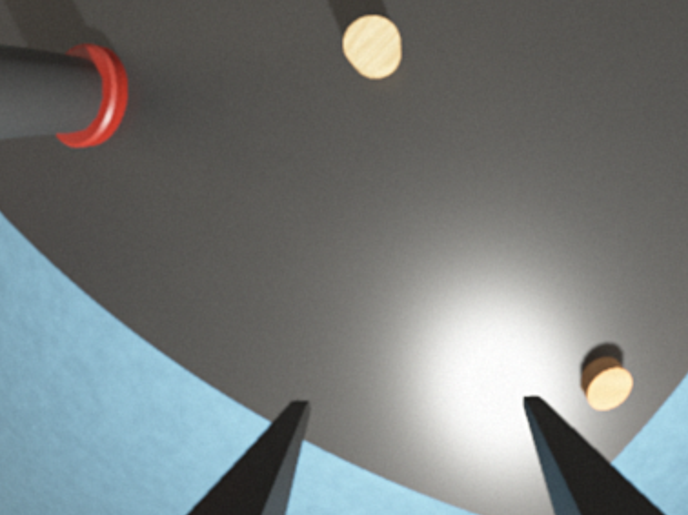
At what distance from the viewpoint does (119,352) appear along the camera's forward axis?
1.198m

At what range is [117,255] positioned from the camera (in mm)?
372

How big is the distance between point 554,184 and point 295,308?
0.229m

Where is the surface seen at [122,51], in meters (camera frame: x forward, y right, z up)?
(0.320, -0.201, 0.171)

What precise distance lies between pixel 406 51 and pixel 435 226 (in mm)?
133

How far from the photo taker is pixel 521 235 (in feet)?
1.033

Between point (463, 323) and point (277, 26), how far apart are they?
0.277 m

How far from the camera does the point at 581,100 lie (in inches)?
10.98

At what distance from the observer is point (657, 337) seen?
32.1 cm

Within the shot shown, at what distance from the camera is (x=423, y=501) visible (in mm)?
1203

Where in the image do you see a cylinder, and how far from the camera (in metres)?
[374,46], 0.256 metres

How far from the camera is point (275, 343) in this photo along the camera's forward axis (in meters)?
0.370

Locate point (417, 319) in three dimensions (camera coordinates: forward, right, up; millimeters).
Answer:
(346, 59, -50)

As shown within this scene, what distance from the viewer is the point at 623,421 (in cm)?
35.0
